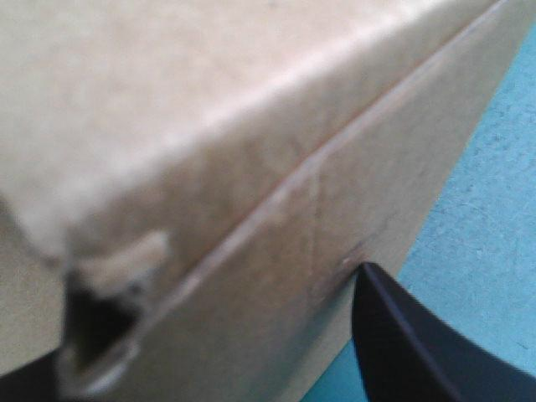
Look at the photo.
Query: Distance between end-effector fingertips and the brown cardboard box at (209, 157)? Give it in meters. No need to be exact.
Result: 0.08
